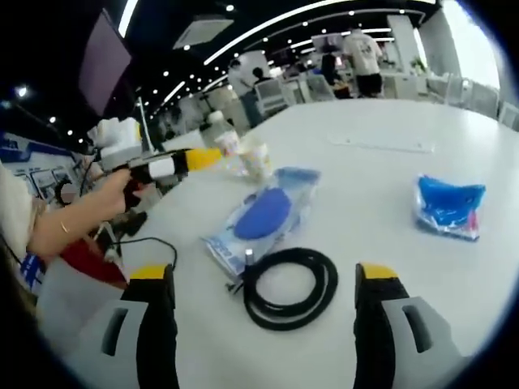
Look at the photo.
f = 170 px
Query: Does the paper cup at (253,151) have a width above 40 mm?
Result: Yes.
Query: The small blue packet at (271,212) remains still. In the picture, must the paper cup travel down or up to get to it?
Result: Down.
